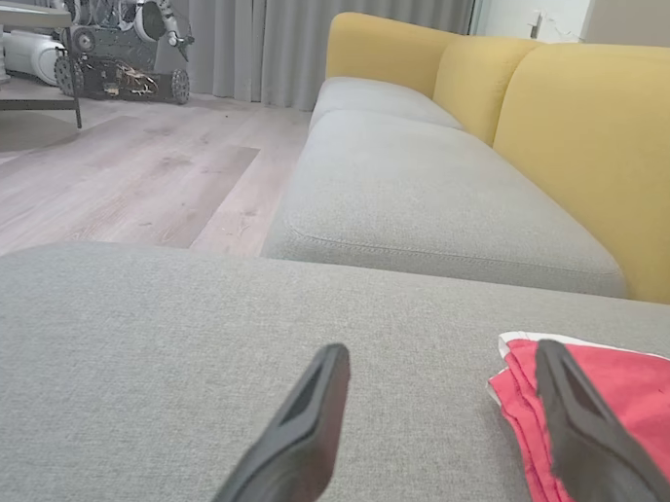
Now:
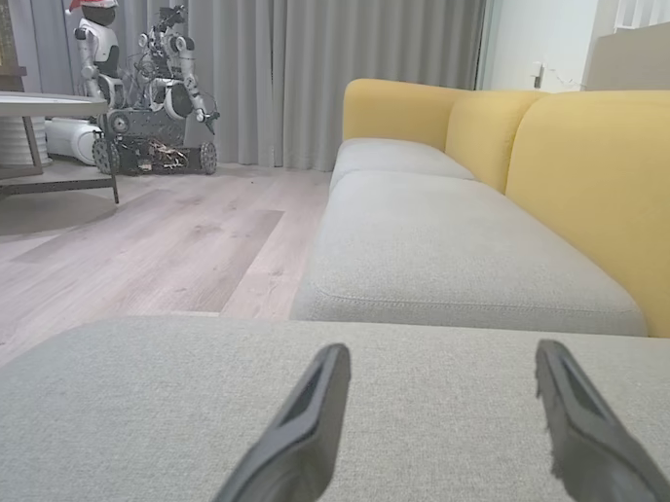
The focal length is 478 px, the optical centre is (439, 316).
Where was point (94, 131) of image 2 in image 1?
[57, 48]
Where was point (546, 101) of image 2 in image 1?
[542, 51]
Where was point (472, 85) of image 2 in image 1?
[466, 29]
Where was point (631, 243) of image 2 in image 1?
[619, 205]
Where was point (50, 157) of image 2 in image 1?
[7, 73]
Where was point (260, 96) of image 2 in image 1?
[239, 23]
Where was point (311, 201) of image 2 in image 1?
[288, 141]
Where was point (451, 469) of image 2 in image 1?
[426, 419]
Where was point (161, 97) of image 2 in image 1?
[131, 16]
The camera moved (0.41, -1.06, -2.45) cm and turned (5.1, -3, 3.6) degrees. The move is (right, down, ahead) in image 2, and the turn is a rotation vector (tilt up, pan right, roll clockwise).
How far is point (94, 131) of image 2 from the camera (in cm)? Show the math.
Match in image 1: (57, 48)
Lens distortion: too large to triangulate
Estimated depth ≈ 269.6 cm
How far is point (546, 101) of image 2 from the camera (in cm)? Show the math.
Match in image 1: (542, 51)
Lens distortion: small
With the camera's turn undone = (542, 51) rotated by (-5.1, 3, -3.6) degrees = (548, 95)
Shift in y = 95 - 101 = -6 px, too small to triangulate
Estimated depth ≈ 144.4 cm
